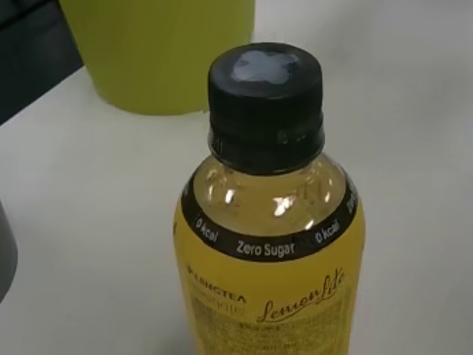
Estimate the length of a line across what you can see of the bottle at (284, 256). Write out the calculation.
Real size: about 5.8 cm
Endpoints: (176, 256), (361, 256)
Apparent size = 361 - 176 = 185 px
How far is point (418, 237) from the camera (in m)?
0.377
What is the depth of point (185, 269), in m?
0.169
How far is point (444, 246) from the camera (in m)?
0.371
